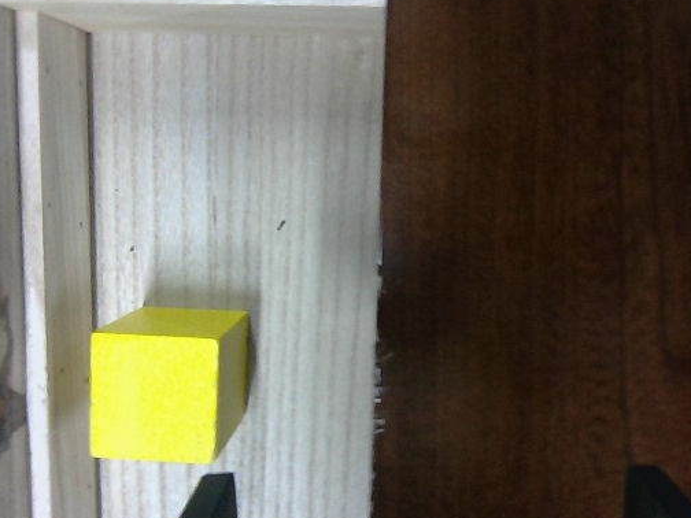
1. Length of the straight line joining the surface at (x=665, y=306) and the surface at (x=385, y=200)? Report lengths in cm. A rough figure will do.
Approx. 10 cm.
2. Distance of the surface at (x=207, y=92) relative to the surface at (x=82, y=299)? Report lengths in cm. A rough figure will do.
Approx. 10 cm.
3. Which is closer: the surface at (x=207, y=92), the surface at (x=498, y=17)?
The surface at (x=498, y=17).
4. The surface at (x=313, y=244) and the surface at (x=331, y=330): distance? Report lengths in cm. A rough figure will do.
Approx. 4 cm.
